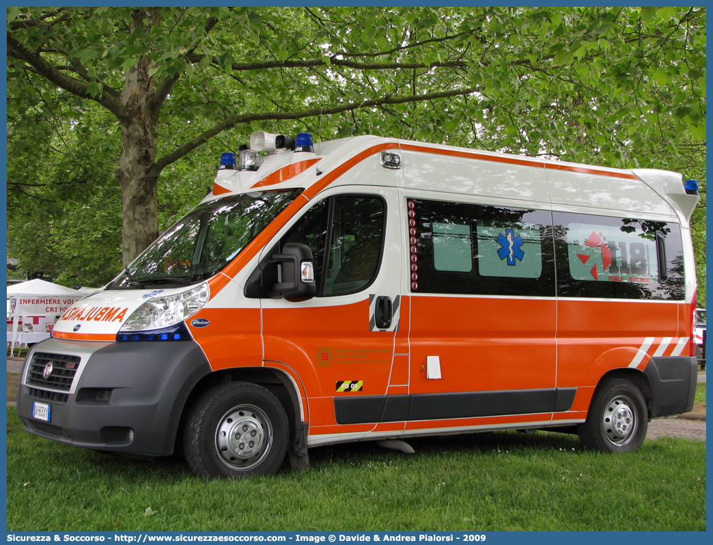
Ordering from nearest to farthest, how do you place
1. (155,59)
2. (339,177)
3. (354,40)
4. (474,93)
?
(339,177), (155,59), (354,40), (474,93)

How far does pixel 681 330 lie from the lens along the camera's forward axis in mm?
8008

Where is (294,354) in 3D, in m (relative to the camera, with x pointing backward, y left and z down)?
(-5.79, 0.50, 0.66)

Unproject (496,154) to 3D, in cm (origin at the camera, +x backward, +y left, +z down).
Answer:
(-718, -140, -118)

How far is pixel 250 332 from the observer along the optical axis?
18.4 ft

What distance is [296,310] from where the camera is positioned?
229 inches

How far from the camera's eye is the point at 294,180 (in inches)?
246

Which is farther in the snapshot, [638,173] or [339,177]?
[638,173]

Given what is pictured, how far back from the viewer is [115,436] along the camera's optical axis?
5.21 meters

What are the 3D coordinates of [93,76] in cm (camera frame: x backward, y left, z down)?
(-841, 307, -229)

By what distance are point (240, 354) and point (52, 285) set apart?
1004cm

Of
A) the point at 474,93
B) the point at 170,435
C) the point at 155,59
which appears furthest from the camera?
the point at 474,93

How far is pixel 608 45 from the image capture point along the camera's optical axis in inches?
325

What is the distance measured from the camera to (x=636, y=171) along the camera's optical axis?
8141mm

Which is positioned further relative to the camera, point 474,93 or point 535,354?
point 474,93

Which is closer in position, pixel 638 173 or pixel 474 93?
pixel 638 173

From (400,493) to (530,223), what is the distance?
322 centimetres

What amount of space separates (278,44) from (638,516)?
298 inches

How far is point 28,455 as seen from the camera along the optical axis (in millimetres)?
6371

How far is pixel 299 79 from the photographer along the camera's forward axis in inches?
480

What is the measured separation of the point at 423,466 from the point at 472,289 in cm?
168

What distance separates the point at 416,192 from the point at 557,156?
663 cm

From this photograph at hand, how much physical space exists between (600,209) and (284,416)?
4.18 m
